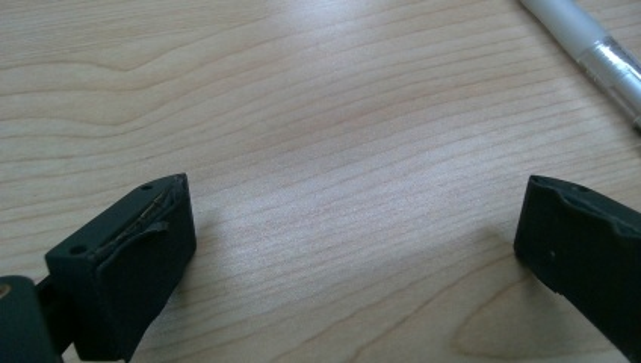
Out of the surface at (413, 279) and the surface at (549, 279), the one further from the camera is the surface at (413, 279).
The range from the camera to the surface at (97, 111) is 4.6 inches.
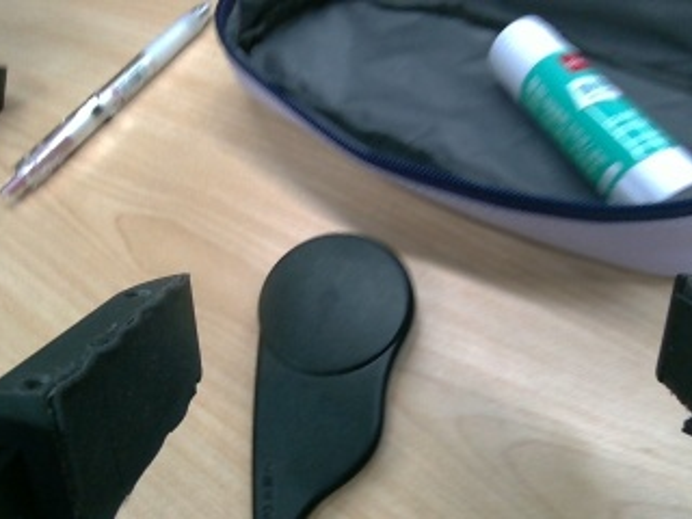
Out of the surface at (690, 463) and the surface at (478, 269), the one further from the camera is the surface at (478, 269).
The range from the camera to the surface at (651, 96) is 6.8 inches.
